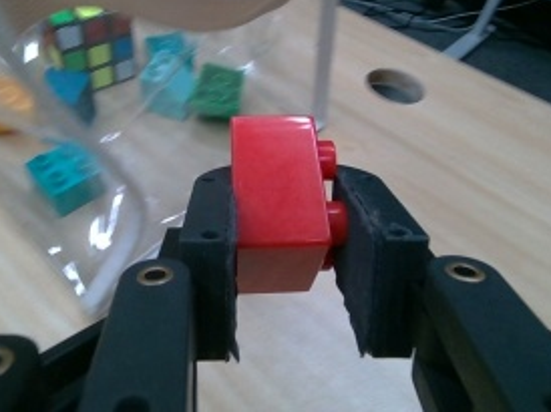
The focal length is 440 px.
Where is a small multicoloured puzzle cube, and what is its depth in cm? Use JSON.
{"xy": [87, 39], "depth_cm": 28.8}
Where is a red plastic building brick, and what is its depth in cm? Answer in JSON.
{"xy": [292, 224], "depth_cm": 9.0}
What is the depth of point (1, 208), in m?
0.244
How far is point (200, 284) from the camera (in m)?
0.073
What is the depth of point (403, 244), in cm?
7.2
